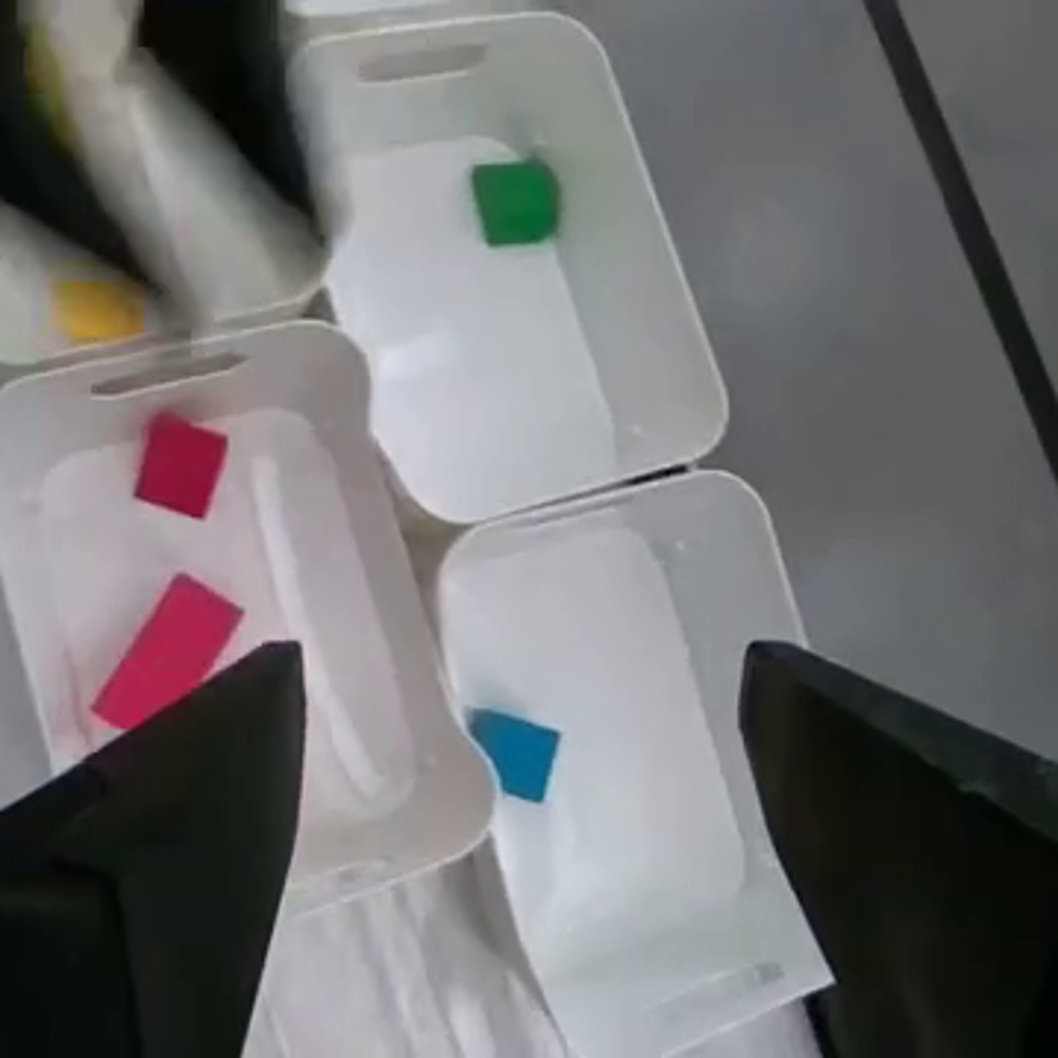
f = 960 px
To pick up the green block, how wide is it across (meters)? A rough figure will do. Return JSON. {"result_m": 0.04}
